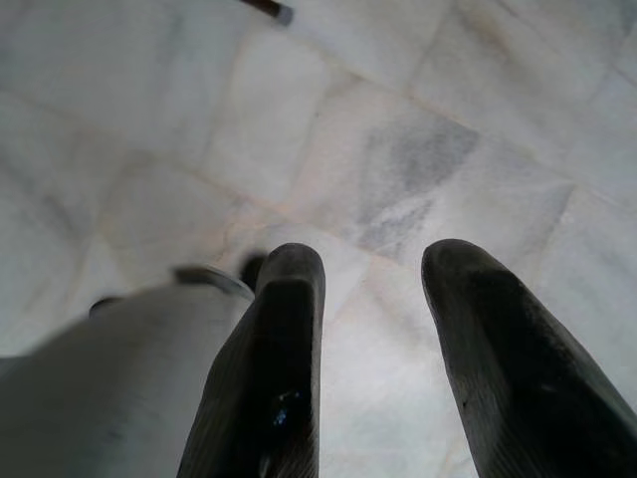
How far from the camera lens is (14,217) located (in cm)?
61.2

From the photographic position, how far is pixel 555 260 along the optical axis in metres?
0.681

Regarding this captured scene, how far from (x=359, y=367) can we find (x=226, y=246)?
29.0cm

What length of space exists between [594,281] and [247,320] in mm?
787

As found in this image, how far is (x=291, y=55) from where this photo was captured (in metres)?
0.638

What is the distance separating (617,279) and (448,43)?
493 mm

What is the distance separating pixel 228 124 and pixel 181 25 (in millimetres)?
166

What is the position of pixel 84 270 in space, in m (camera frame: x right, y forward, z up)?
(-0.363, 0.622, -0.055)

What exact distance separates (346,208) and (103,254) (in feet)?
1.270

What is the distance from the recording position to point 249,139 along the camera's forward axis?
63.7 cm

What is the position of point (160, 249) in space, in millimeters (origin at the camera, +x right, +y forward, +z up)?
(-246, 629, -23)

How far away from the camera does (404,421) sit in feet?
2.160

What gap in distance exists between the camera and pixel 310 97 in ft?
2.107

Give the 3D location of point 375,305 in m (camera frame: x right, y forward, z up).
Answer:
(0.092, 0.655, -0.114)

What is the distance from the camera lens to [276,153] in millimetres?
641

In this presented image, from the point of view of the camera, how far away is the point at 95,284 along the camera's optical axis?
0.623 meters

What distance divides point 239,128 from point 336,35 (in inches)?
8.47

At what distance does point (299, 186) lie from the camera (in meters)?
0.644
